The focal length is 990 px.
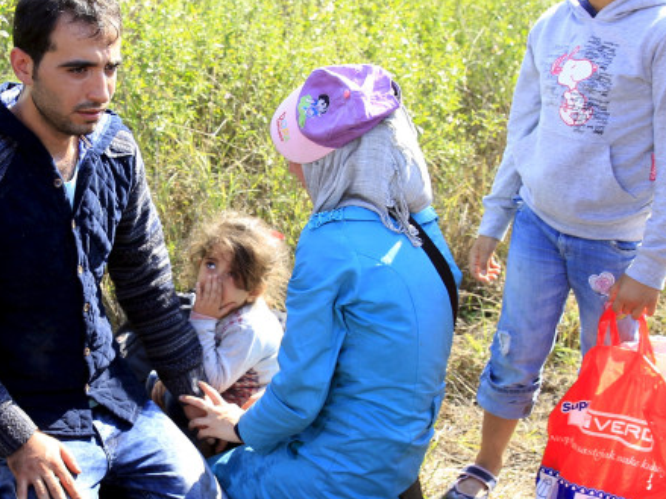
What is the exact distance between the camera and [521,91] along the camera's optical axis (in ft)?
10.4

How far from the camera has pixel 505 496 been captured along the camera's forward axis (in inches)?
133

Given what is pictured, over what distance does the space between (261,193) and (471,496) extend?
5.48ft

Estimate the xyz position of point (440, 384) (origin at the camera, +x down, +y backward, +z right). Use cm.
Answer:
(39, -292, 31)

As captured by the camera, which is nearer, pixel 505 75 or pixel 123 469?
pixel 123 469

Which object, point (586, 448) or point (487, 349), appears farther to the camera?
point (487, 349)

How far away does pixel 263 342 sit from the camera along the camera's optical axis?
10.8 feet

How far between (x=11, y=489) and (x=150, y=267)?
2.59ft

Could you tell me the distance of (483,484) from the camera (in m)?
3.28

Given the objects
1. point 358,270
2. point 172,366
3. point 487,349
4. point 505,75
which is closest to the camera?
point 358,270

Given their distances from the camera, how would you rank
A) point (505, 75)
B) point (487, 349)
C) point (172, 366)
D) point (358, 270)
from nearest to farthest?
point (358, 270) → point (172, 366) → point (487, 349) → point (505, 75)

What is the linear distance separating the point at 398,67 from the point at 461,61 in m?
0.75

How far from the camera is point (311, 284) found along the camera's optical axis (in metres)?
2.71

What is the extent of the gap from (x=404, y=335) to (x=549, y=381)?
1.59 meters

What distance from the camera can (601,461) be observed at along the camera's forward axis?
111 inches

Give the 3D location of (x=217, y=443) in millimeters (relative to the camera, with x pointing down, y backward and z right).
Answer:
(645, -3301, -384)

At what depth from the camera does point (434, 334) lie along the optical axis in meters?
2.79

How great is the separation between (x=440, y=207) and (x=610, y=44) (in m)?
1.91

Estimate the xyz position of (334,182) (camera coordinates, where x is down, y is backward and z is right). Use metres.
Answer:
(-0.19, -2.78, 0.00)

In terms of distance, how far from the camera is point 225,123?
14.5ft

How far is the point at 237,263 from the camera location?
3234 millimetres

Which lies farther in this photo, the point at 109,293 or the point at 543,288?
the point at 109,293

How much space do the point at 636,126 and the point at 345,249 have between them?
0.90 metres
